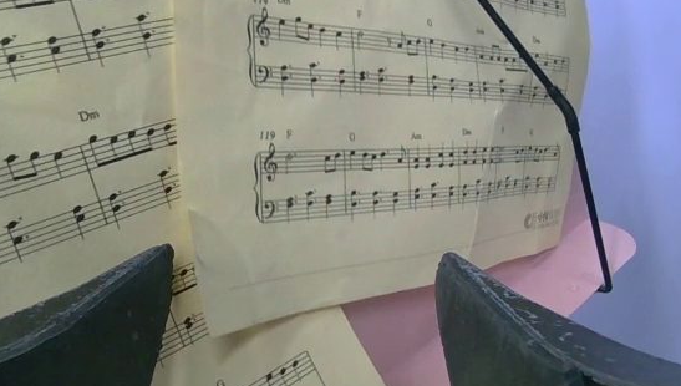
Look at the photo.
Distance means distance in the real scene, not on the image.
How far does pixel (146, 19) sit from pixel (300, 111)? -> 5.2cm
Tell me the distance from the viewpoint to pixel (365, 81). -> 18.4cm
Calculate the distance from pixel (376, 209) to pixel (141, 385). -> 9.5cm
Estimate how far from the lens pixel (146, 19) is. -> 14.0cm
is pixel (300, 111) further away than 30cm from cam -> nope
